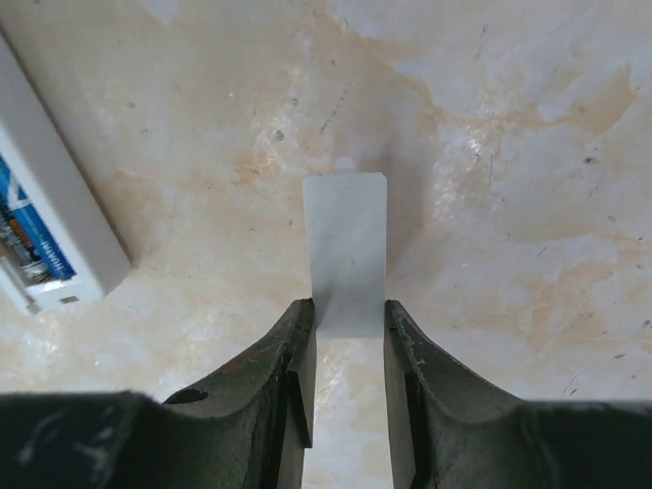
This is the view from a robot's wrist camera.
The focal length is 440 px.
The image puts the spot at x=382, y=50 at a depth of 12.9 cm.
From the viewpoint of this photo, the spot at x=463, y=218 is 14.9 cm away.
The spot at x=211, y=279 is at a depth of 17.2 cm.
